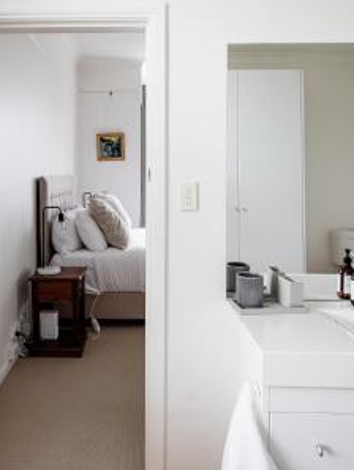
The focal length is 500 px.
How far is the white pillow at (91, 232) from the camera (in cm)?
431.6
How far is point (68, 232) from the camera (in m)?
4.250
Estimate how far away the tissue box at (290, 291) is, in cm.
189.1
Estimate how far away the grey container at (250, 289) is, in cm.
186.1
